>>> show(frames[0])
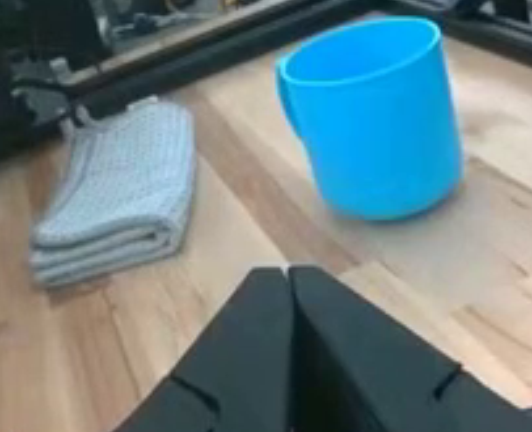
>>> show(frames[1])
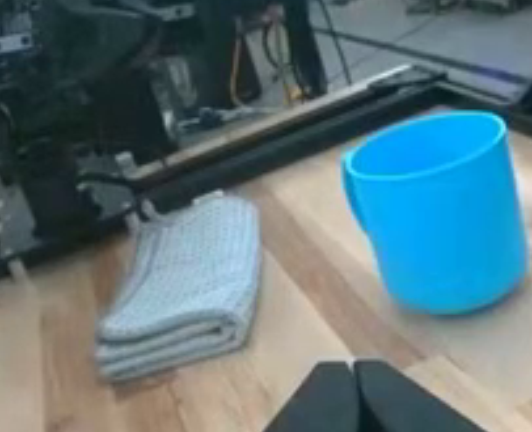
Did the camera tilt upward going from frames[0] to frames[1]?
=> Yes
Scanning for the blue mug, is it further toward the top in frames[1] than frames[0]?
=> No
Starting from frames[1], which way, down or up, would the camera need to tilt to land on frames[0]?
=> Down
